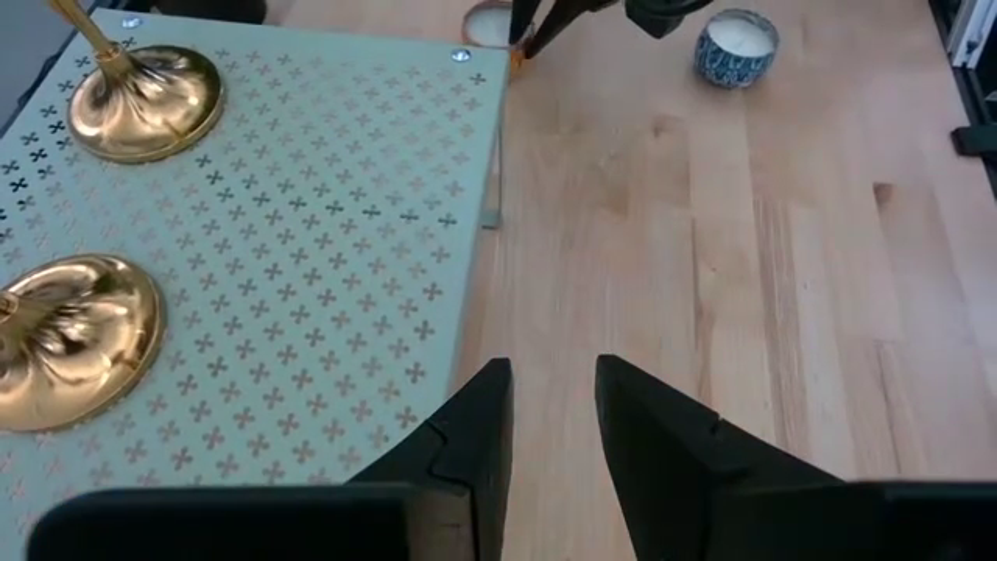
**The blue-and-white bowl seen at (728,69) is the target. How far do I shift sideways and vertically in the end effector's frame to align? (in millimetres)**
Right by 170 millimetres and up by 81 millimetres

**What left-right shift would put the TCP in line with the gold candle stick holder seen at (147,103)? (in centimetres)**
Left by 16.3 centimetres

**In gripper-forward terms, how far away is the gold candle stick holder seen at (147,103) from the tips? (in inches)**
Approx. 5.1 inches

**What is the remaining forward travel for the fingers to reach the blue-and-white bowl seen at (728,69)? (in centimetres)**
Approx. 34.2 centimetres

